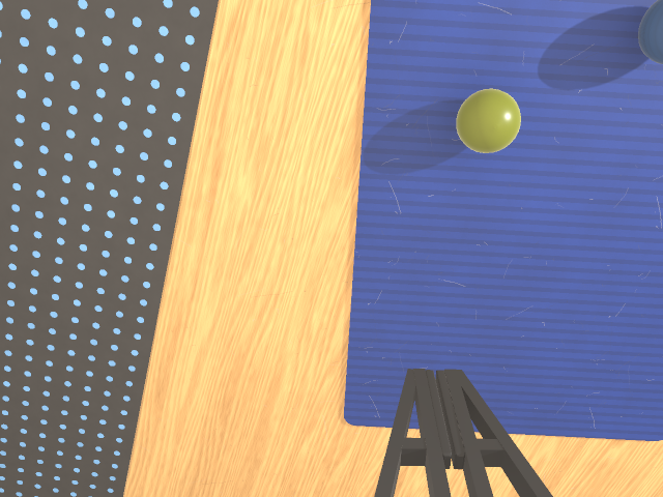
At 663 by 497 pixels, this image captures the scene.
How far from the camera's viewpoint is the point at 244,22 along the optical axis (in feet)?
1.091

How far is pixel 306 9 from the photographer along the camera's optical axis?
328 millimetres

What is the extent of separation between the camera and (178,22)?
1.108m

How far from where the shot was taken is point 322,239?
393mm

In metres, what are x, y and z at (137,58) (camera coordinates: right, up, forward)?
(-0.439, 0.430, 1.143)

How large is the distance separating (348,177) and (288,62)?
0.090 meters

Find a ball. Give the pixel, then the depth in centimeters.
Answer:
(488, 120), 30.8 centimeters

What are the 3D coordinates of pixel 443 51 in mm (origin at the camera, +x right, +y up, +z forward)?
(75, 132, 331)

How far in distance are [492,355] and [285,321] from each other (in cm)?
18.1

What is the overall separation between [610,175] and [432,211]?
5.19 inches

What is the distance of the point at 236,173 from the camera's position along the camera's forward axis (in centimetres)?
37.5

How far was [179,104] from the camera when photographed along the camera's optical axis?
1.180 metres

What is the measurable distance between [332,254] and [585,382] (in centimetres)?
25.5

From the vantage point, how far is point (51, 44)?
44.86 inches

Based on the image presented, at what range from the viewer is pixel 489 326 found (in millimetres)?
416
